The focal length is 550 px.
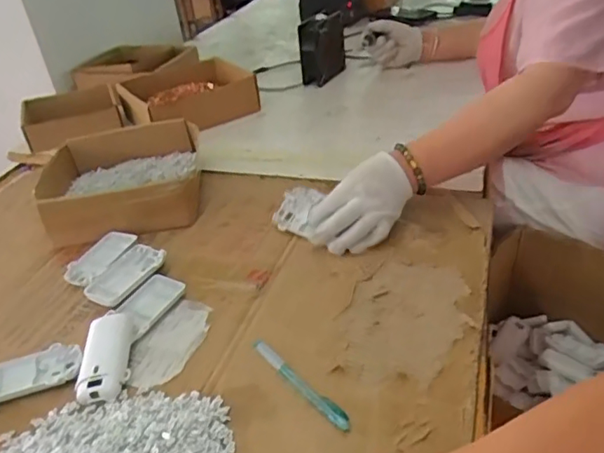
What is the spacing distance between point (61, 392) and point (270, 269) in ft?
0.819

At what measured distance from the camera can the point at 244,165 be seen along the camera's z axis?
32.32 inches

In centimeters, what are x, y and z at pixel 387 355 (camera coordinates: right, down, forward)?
(8.0, 12.0, 51.2)

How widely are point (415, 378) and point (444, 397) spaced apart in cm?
3.1

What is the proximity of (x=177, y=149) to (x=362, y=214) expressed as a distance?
1.136 ft

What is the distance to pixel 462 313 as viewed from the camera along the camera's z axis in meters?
0.550

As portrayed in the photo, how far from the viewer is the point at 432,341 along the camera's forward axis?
0.525m

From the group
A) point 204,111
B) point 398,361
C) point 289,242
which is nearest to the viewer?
point 398,361

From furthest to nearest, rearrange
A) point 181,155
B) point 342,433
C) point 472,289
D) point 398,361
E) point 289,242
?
point 181,155 > point 289,242 > point 472,289 > point 398,361 > point 342,433

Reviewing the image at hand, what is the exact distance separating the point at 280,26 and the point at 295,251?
3.212 feet

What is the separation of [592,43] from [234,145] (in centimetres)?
49.8

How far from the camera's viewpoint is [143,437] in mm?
431

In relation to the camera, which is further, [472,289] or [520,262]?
[520,262]

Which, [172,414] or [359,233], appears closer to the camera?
[172,414]

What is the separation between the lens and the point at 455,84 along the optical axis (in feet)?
3.081

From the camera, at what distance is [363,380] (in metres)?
0.487

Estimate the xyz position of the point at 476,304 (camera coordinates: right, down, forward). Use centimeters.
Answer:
(17.8, 8.0, 56.2)

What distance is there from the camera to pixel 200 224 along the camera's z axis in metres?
0.701

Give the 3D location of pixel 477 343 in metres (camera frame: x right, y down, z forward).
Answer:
(0.166, 0.111, 0.519)

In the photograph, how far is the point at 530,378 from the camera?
2.641 ft

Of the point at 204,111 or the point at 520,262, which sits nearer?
the point at 520,262

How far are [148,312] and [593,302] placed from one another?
0.658 meters

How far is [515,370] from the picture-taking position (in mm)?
811
